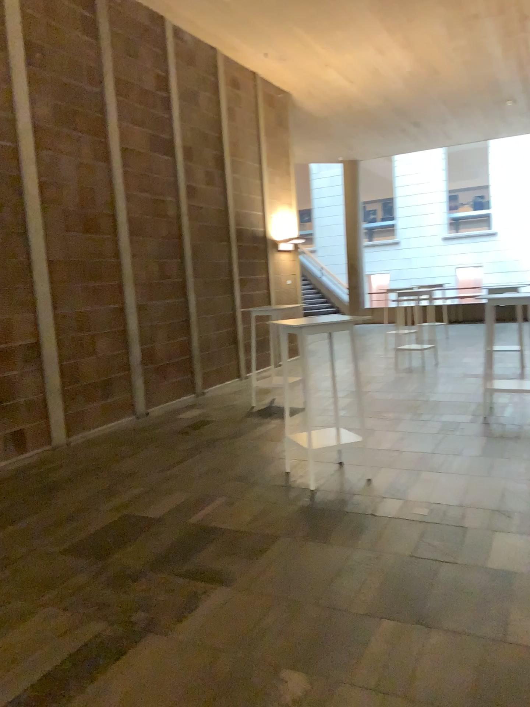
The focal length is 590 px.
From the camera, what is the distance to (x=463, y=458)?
4.44m

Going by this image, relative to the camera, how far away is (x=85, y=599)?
2.83 meters

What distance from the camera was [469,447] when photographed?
4.65 m

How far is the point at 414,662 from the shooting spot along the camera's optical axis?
223 cm

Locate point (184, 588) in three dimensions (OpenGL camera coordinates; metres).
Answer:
(-0.40, -1.16, -2.88)

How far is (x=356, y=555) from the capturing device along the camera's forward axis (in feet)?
10.2

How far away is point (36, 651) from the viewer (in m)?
2.44

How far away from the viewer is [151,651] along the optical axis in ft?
7.89

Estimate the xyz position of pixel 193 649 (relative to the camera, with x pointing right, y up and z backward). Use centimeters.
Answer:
(-30, -122, -240)

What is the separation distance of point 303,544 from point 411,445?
1.83 meters

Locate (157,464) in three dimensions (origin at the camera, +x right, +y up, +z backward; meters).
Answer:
(-0.91, -0.94, -4.89)

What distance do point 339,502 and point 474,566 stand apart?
1067 mm

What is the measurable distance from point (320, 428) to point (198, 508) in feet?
3.98

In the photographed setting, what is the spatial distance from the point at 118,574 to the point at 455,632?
168cm

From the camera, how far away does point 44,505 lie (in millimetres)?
4086

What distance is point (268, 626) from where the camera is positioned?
8.23ft
